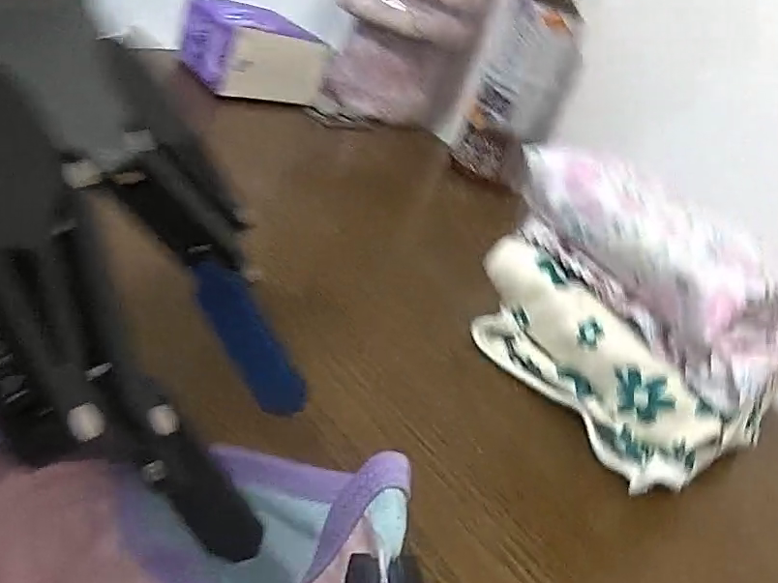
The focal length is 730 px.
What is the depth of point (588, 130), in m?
0.600
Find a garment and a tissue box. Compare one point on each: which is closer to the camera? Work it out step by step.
Garment: at (555, 339), depth ≈ 37.4 cm
Tissue box: at (243, 51), depth ≈ 56.4 cm
Comparison: 37.4 < 56.4
Closer to the camera: garment
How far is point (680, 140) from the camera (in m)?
0.535
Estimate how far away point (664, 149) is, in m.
0.548
